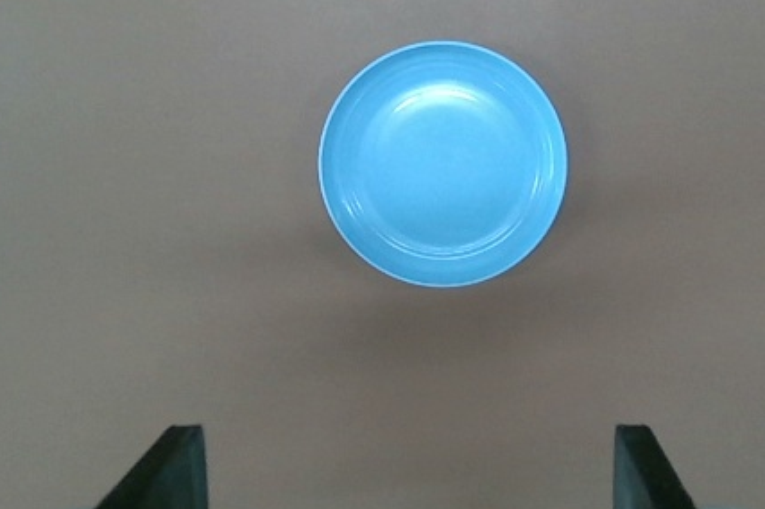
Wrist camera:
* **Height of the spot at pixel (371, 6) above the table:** 0.0 centimeters
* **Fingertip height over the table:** 41.6 centimeters
